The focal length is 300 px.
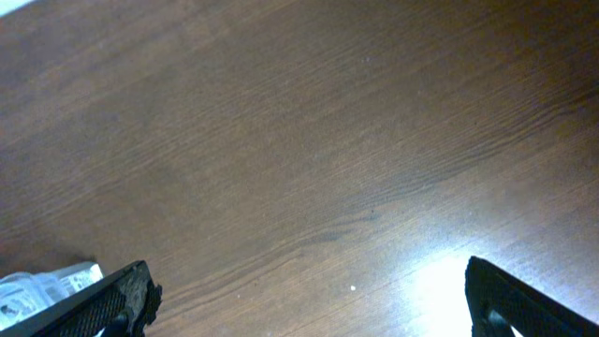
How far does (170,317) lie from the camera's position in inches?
13.64

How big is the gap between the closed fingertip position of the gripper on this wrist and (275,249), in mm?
264

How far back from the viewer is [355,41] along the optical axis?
1.200 feet

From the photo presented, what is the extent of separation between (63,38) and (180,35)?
0.472 ft

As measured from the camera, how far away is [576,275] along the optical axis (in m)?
0.348

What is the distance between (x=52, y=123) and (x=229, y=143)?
8.49 inches

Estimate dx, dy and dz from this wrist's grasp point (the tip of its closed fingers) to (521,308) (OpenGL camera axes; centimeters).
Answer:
(5.1, 0.3, 2.7)

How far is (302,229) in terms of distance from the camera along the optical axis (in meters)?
0.352

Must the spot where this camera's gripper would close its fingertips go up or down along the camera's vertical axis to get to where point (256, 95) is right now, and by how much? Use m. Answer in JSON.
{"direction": "up", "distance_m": 0.120}

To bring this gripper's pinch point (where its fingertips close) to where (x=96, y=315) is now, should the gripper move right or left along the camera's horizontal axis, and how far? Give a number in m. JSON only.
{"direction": "left", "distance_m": 0.044}

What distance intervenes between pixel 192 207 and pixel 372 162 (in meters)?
0.217

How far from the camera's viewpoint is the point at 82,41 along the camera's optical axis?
367 millimetres

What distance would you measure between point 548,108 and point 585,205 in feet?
0.398

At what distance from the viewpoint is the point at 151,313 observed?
0.089 m

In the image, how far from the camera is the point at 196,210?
35.4 cm

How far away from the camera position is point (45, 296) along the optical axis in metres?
0.262

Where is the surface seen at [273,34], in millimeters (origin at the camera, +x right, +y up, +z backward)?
(-28, 161, -367)

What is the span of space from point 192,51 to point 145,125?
10.6 centimetres

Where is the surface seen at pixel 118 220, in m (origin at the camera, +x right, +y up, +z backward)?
(-0.209, -0.062, -0.354)

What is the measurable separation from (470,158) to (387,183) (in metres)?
0.103

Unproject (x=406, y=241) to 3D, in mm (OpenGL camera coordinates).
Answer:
(127, -87, -351)

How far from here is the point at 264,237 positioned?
35.2 cm
